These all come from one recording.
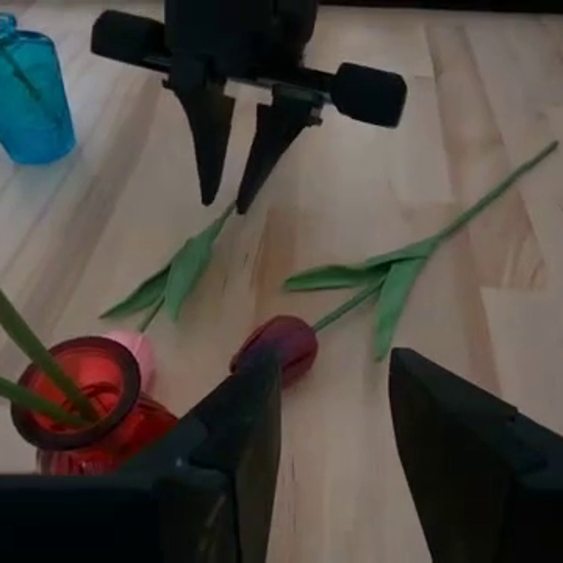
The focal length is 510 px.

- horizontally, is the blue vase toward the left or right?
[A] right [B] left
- B
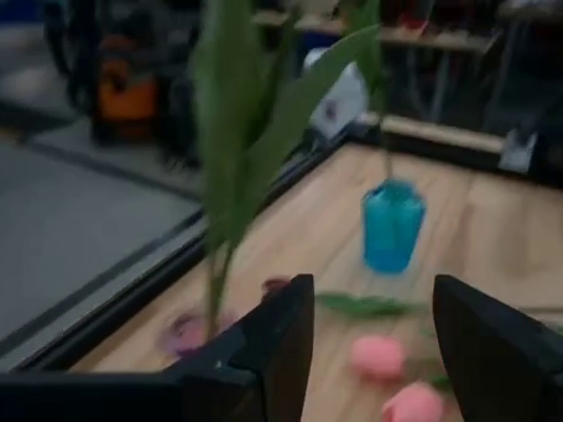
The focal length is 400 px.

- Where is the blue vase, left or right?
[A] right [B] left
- A
